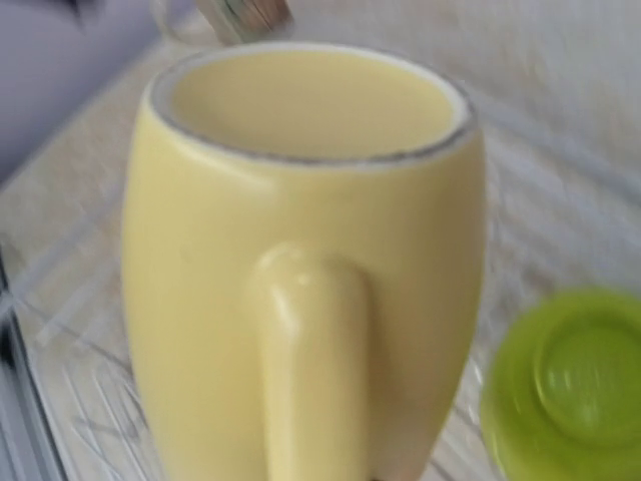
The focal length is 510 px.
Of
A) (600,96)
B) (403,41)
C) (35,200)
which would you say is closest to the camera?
(600,96)

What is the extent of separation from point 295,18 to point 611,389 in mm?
494

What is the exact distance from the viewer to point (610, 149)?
1.072 ft

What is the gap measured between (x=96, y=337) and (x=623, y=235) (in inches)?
16.25

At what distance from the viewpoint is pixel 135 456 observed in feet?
1.127

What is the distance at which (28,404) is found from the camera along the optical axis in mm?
407

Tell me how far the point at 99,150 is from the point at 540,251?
483 mm

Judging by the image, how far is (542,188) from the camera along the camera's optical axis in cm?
33.3

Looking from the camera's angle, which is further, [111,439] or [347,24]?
[347,24]

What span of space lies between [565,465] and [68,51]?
0.693 metres

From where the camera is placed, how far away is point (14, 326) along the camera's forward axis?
46.3 centimetres

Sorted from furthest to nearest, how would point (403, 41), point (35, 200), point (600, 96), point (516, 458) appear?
point (35, 200) > point (403, 41) > point (600, 96) > point (516, 458)

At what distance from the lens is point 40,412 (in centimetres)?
39.7

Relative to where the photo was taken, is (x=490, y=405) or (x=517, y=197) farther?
(x=517, y=197)

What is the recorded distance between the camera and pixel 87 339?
1.378 feet

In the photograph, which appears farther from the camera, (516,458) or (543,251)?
(543,251)

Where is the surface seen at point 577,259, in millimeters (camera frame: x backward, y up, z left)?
(-300, -11, -164)

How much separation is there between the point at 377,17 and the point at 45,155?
44.7cm

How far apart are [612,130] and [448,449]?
0.817 ft

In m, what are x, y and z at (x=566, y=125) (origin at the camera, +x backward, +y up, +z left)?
(-0.350, 0.085, -0.185)

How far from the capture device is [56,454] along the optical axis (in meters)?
0.369

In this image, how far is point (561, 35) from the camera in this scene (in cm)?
39.5

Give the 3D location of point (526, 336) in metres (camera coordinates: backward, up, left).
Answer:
(-0.220, -0.043, -0.096)
